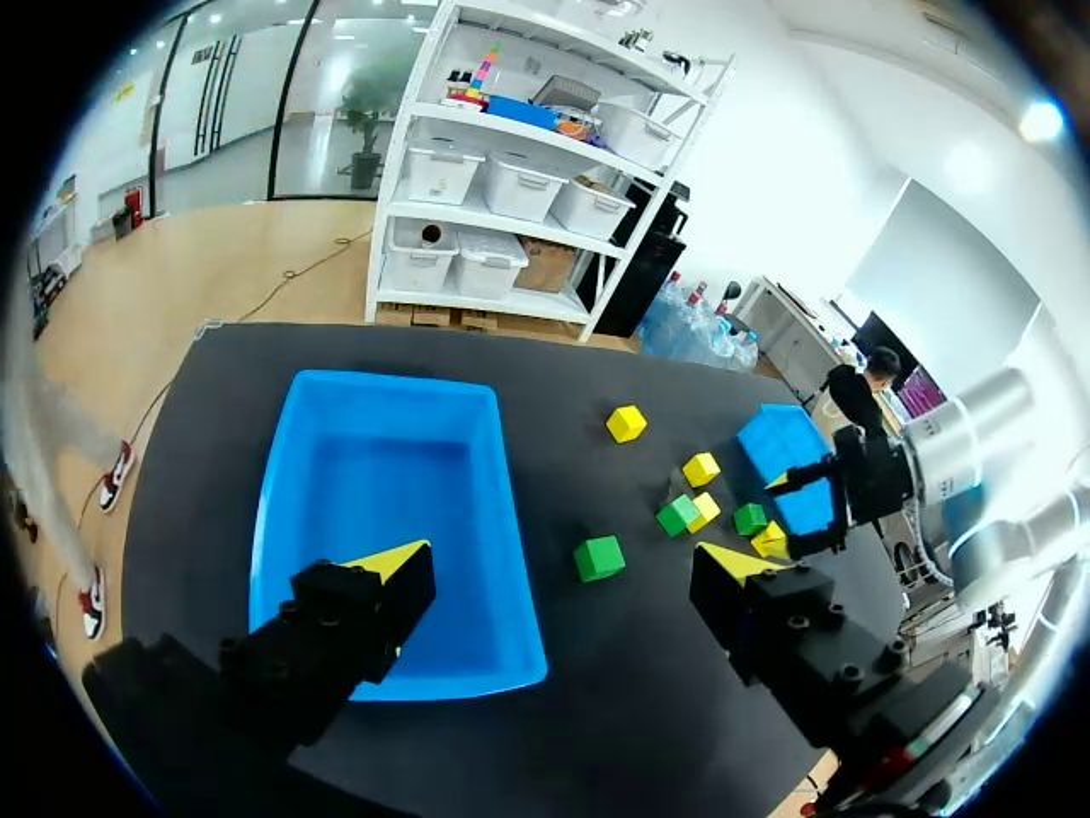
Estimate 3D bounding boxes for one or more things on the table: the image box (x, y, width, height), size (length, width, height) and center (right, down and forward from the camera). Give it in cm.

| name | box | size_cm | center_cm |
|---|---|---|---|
| green cube | [574, 535, 51, 48] | [3.4, 3.3, 2.6] | [4.5, 13.1, 28.7] |
| green cube | [656, 494, 44, 43] | [3.2, 2.8, 2.9] | [13.7, 11.4, 34.9] |

